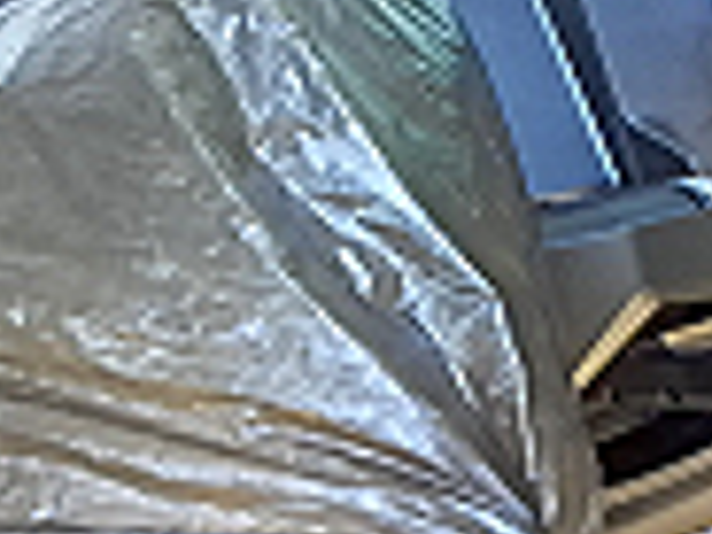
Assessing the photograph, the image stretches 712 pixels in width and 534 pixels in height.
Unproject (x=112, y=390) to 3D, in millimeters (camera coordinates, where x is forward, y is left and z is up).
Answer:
(128, 43, -22)

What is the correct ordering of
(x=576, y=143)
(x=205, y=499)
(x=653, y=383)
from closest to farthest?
(x=205, y=499), (x=653, y=383), (x=576, y=143)

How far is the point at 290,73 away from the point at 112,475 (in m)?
0.090

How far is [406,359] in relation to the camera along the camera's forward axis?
0.127m

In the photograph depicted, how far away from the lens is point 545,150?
50.5 cm

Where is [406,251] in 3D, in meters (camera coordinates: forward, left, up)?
(0.141, -0.010, 0.003)

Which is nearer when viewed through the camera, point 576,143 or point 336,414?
point 336,414

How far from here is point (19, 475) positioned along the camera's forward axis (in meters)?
0.124

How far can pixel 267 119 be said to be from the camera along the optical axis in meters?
0.154

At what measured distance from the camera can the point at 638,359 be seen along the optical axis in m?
0.286

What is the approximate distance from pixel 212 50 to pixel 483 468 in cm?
10.8

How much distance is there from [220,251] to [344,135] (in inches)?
1.48

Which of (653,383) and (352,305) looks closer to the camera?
(352,305)

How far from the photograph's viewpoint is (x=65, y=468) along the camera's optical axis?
0.124 m

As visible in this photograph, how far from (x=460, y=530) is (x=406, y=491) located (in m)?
0.011

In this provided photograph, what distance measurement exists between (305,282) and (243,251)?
0.014m

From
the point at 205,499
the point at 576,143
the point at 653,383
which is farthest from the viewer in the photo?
the point at 576,143

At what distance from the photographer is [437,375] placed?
12.8cm

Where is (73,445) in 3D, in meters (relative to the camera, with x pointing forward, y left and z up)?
(0.125, 0.048, -0.031)

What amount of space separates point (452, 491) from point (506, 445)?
0.014 metres

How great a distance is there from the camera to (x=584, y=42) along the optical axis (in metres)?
0.511

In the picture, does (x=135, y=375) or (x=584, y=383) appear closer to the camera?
(x=135, y=375)

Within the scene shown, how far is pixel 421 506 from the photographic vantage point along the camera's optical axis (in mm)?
117
